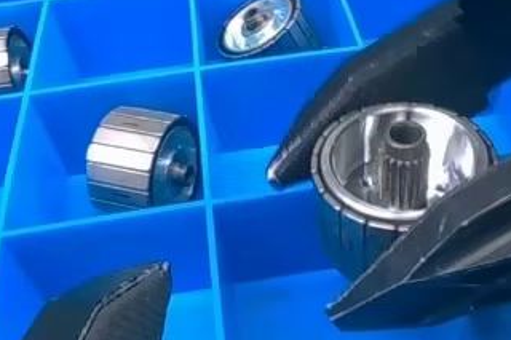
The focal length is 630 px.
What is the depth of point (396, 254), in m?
0.113
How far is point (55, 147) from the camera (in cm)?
19.9
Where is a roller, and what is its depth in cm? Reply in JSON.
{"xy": [403, 170], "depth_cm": 13.4}
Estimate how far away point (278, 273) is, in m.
0.179
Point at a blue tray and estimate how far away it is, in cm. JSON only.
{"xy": [283, 321], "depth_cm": 17.0}
